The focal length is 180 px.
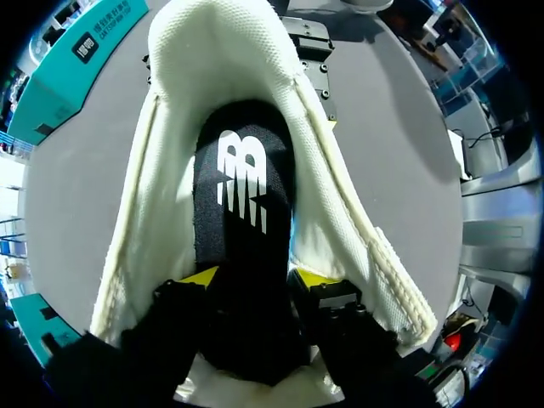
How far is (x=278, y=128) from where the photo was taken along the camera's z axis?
3.91 inches

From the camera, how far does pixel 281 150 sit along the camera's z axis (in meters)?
0.098

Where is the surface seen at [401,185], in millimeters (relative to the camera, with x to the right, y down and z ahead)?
(141, -17, 146)

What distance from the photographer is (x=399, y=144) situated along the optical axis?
0.150 m

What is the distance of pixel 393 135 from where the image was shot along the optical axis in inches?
5.96

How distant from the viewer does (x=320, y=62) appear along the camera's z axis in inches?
3.55

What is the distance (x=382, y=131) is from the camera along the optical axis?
151mm

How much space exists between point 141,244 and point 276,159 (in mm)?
81

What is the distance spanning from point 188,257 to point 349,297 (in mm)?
92

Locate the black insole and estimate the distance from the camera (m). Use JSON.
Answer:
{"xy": [242, 188], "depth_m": 0.099}

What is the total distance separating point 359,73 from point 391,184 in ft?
0.475

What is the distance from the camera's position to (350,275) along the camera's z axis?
2.81 inches

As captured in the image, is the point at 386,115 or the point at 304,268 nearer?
the point at 304,268

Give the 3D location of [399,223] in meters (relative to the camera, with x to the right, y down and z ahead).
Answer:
(0.134, 0.021, 0.142)

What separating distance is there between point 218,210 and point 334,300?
0.077 metres

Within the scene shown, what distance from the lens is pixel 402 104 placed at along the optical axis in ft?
0.515

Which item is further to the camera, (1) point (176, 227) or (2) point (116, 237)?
(1) point (176, 227)

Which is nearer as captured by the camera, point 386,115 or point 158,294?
point 158,294
